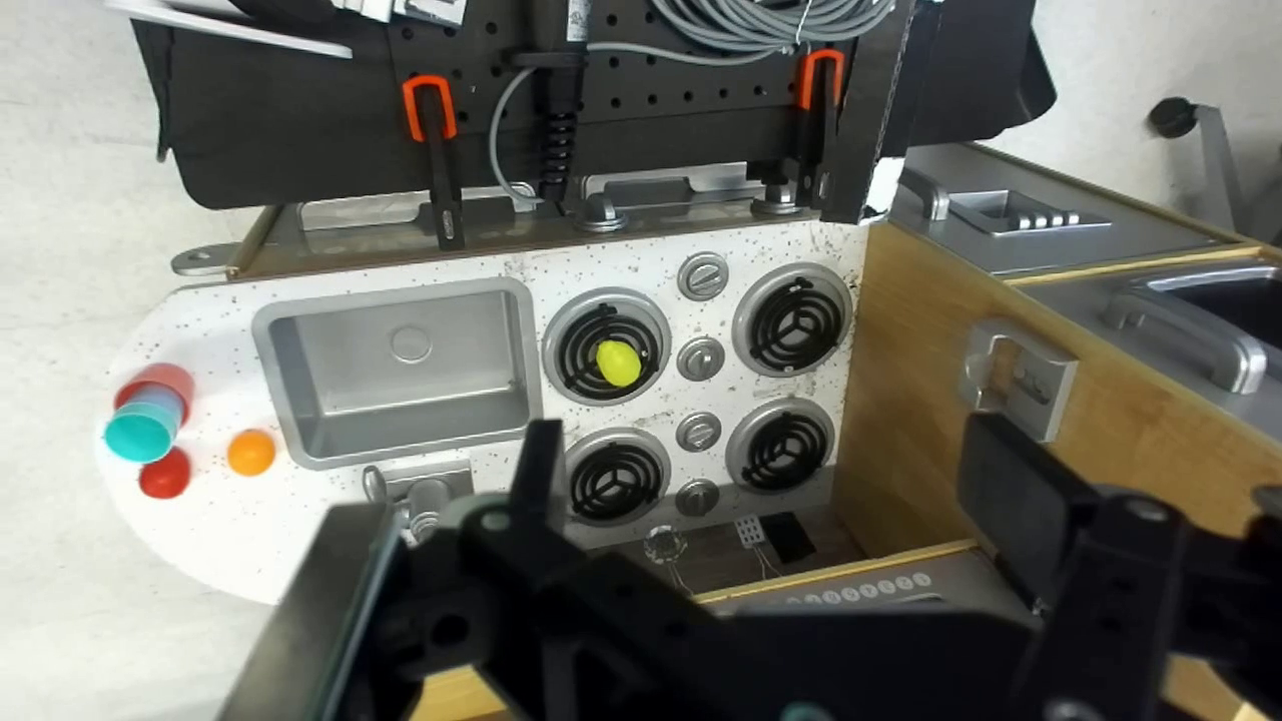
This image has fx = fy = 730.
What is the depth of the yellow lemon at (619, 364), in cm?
73.0
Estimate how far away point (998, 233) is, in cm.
70.7
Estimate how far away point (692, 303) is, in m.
0.747
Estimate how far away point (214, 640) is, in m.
1.497
